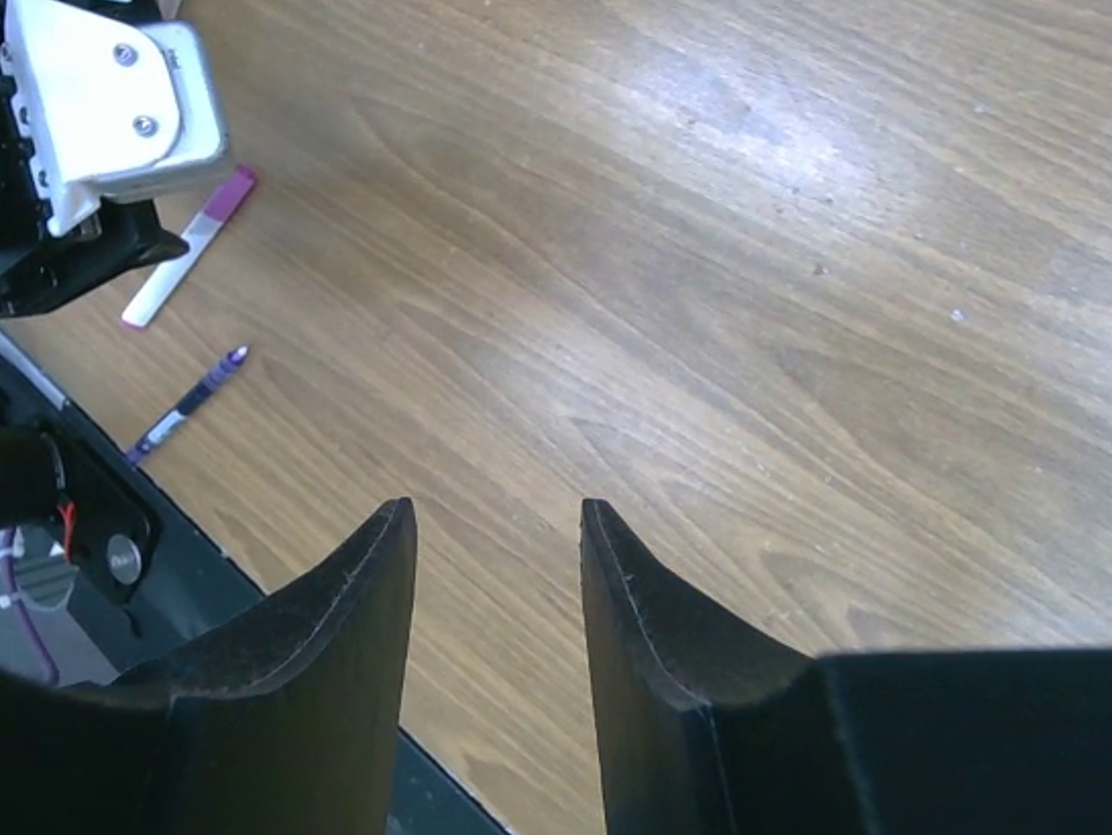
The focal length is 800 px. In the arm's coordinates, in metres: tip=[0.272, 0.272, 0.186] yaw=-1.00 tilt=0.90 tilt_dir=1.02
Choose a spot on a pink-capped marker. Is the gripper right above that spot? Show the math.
Pink-capped marker: at (223, 204)
Spot straight below the gripper: (732, 430)
Gap right in the image ~ -0.253 m
Gap up in the image ~ 0.104 m
Image right, in the arm's axes = (cos(yaw), sin(yaw)) = (cos(-1.00), sin(-1.00)) = (0.540, -0.841)
Image up, in the arm's axes = (-sin(yaw), cos(yaw)) = (0.841, 0.540)
Move = gap right * image right + gap up * image up = -0.253 * (0.540, -0.841) + 0.104 * (0.841, 0.540) = (-0.049, 0.269) m
Target = tip + move = (0.272, 0.272) + (-0.049, 0.269) = (0.223, 0.541) m
Distance to move = sqrt((-0.049)**2 + 0.269**2) = 0.273 m
Lined up (within 0.02 m)? 0.273 >= 0.02, so no
